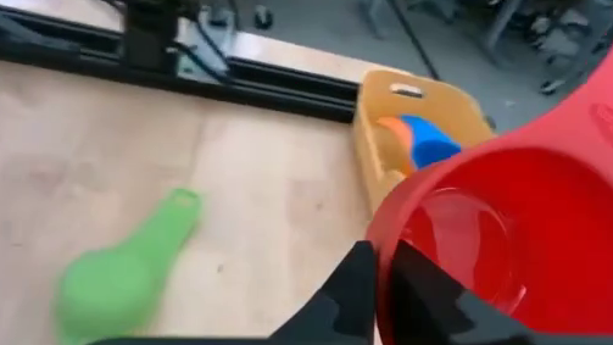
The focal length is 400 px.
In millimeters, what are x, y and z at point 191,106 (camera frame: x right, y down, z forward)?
(-124, -71, 443)

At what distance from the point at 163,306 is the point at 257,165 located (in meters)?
0.169

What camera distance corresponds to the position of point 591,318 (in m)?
0.117

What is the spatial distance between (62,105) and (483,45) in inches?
147.08

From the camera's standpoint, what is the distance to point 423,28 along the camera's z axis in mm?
3447

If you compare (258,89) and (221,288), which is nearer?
(221,288)

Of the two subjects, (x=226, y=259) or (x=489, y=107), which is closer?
(x=226, y=259)

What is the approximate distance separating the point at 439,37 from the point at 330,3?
99.2cm

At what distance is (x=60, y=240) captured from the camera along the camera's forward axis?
293mm

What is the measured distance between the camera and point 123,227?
1.029 feet

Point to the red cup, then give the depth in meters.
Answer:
(529, 241), 0.132 meters

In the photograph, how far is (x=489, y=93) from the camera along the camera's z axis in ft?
9.265

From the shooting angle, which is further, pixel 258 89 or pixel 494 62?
pixel 494 62

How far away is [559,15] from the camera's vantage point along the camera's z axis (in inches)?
131.87

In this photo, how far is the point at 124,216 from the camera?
320mm

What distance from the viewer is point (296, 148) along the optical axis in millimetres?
438

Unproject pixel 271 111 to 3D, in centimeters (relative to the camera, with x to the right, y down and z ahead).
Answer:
(-4.1, -7.2, 47.5)

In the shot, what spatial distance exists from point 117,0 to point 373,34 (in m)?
2.862
